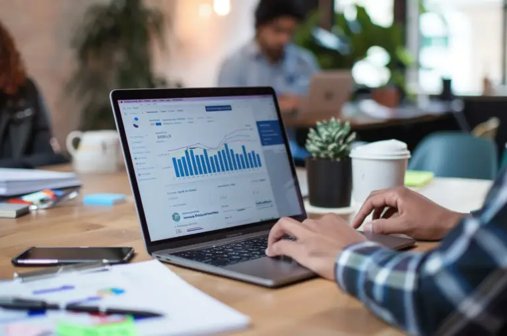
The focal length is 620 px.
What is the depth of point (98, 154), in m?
1.886
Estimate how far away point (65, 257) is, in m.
0.917
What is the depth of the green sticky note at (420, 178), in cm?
159.7
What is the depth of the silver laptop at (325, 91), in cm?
352.3
